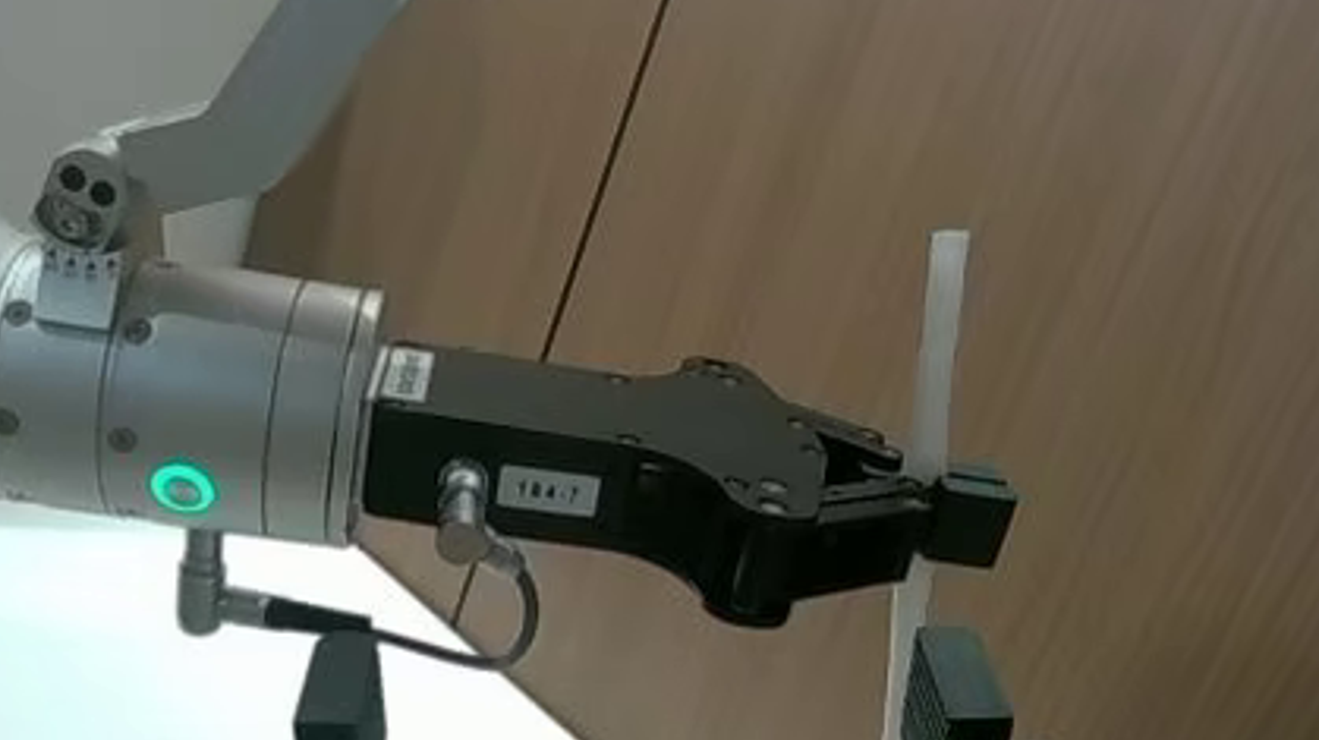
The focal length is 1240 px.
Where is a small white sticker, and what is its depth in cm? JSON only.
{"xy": [555, 492], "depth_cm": 26.0}
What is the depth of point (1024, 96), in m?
0.55
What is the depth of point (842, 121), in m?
0.63
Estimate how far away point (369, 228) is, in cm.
105.5
